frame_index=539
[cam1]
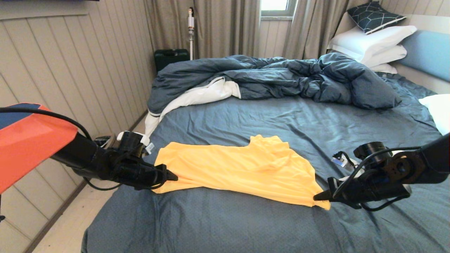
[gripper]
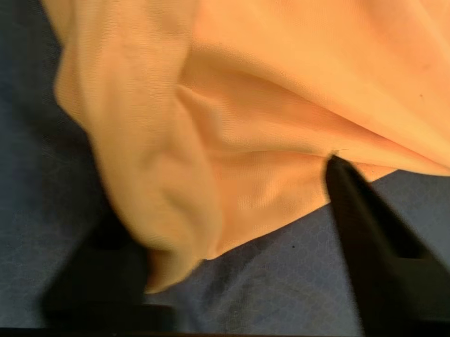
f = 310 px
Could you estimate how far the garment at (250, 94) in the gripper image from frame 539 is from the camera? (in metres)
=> 0.126 m
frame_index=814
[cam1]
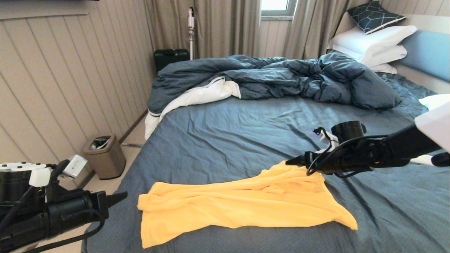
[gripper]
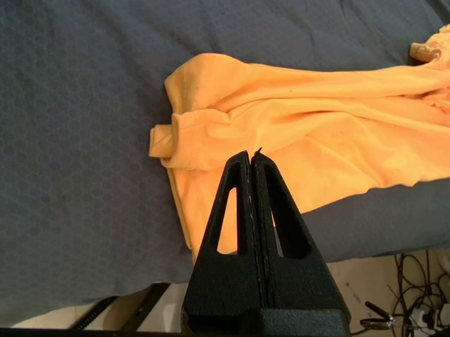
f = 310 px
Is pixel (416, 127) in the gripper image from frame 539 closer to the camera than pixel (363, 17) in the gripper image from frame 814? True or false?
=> true
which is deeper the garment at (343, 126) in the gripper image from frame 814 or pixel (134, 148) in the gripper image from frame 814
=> the garment at (343, 126) in the gripper image from frame 814
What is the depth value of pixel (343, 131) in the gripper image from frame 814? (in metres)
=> 0.303 m
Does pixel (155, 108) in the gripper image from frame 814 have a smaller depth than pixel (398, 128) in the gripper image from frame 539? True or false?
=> false
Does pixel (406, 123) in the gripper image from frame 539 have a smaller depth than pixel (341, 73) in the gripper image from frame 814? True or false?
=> true
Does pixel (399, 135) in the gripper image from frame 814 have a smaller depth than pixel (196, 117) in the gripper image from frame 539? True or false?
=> false
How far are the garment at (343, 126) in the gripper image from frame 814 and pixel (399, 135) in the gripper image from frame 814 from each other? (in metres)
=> 0.099 m
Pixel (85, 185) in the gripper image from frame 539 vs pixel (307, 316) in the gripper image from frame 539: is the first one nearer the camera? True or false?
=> true
